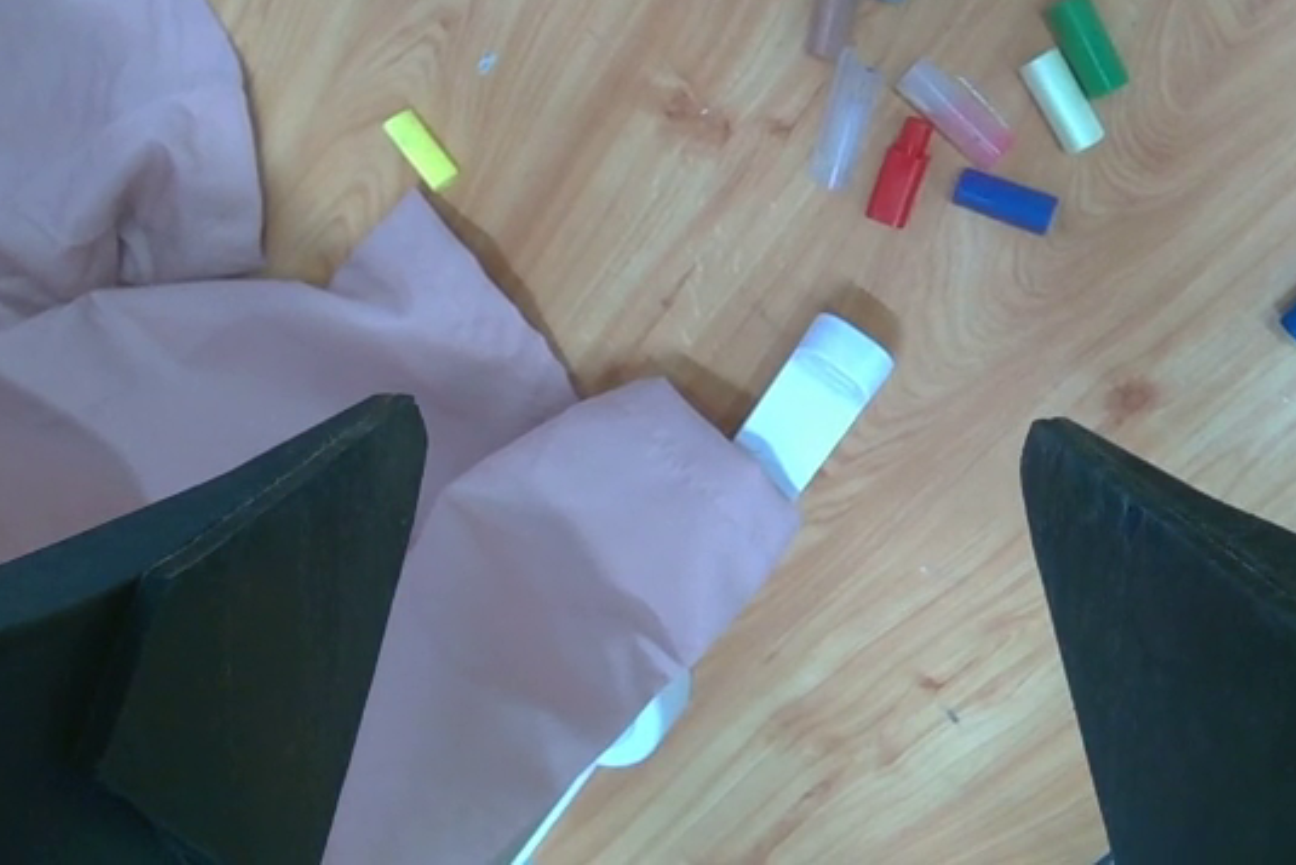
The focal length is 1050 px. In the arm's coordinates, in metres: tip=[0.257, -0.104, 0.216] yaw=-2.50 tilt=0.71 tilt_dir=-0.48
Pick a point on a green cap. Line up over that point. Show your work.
Green cap: at (1076, 23)
Going straight down, the gripper lands at: (948, 212)
Error right in the image ≈ 0.034 m
Error up in the image ≈ 0.059 m
Image right, in the arm's axes = (cos(yaw), sin(yaw)) = (cos(-2.50), sin(-2.50)) = (-0.801, -0.598)
Image up, in the arm's axes = (-sin(yaw), cos(yaw)) = (0.598, -0.801)
Move = error right × image right + error up × image up = 0.034 × (-0.801, -0.598) + 0.059 × (0.598, -0.801) = (0.008, -0.068) m
Target = tip + move = (0.257, -0.104) + (0.008, -0.068) = (0.265, -0.172) m
Length of the move = √(0.008² + (-0.068)²) = 0.068 m
Already lined up (within 0.02 m)? 0.068 ≥ 0.02, so no
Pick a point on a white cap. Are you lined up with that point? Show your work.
White cap: at (834, 374)
Going straight down, the gripper lands at: (948, 212)
Error right in the image ≈ -0.029 m
Error up in the image ≈ -0.050 m
Image right, in the arm's axes = (cos(yaw), sin(yaw)) = (cos(-2.50), sin(-2.50)) = (-0.801, -0.598)
Image up, in the arm's axes = (-sin(yaw), cos(yaw)) = (0.598, -0.801)
Move = error right × image right + error up × image up = -0.029 × (-0.801, -0.598) + (-0.050) × (0.598, -0.801) = (-0.007, 0.057) m
Target = tip + move = (0.257, -0.104) + (-0.007, 0.057) = (0.250, -0.047) m
Length of the move = √((-0.007)² + 0.057²) = 0.057 m
Lined up (within 0.02 m)? 0.057 ≥ 0.02, so no
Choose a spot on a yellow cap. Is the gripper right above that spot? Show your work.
Yellow cap: at (413, 139)
Going straight down, the gripper lands at: (948, 212)
Error right in the image ≈ -0.195 m
Error up in the image ≈ 0.015 m
Image right, in the arm's axes = (cos(yaw), sin(yaw)) = (cos(-2.50), sin(-2.50)) = (-0.801, -0.598)
Image up, in the arm's axes = (-sin(yaw), cos(yaw)) = (0.598, -0.801)
Move = error right × image right + error up × image up = -0.195 × (-0.801, -0.598) + 0.015 × (0.598, -0.801) = (0.165, 0.105) m
Target = tip + move = (0.257, -0.104) + (0.165, 0.105) = (0.422, 0.001) m
Length of the move = √(0.165² + 0.105²) = 0.196 m
Lined up (within 0.02 m)? 0.196 ≥ 0.02, so no
